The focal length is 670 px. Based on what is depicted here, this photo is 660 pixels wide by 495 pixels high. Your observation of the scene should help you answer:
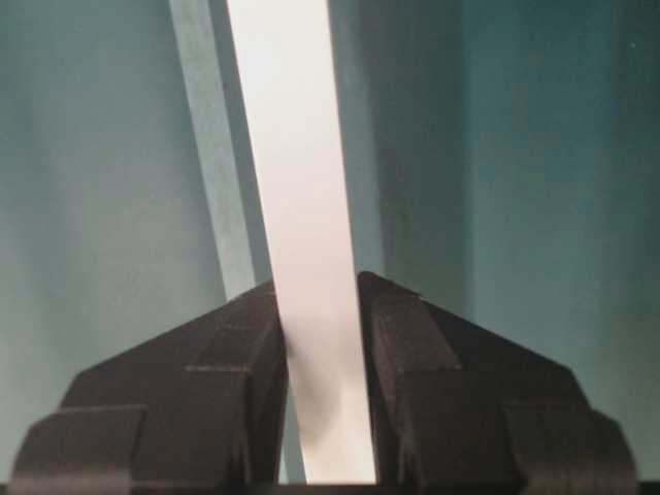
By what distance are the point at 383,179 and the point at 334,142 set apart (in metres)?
0.123

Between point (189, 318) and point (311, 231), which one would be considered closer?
point (311, 231)

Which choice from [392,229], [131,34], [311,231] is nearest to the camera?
[311,231]

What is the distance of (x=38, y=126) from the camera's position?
0.225 metres

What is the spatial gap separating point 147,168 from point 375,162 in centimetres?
7.9

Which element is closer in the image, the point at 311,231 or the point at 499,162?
the point at 311,231

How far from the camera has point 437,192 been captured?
235 millimetres

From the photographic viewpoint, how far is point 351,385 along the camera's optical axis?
0.130 m

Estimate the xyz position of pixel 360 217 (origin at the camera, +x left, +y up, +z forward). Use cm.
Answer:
(-1.2, 1.4, 23.9)

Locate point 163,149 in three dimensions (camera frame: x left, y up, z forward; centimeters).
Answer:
(5.5, 3.7, 22.8)

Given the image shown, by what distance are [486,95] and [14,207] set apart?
16.8cm

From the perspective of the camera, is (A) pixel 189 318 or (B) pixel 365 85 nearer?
(B) pixel 365 85

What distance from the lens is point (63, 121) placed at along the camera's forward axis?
0.224 m

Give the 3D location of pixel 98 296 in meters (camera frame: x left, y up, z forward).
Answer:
(0.086, -0.015, 0.255)

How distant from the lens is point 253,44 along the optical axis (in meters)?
0.105

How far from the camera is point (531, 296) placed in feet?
0.832

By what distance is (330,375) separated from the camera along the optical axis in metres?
0.129

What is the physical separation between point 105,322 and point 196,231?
0.180 feet

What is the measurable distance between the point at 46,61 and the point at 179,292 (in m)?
0.093

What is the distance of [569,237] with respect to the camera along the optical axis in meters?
0.242

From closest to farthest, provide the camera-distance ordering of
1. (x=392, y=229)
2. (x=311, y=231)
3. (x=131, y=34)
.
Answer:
(x=311, y=231) → (x=131, y=34) → (x=392, y=229)

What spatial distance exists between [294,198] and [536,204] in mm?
145

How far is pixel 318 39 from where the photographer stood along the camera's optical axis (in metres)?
0.104
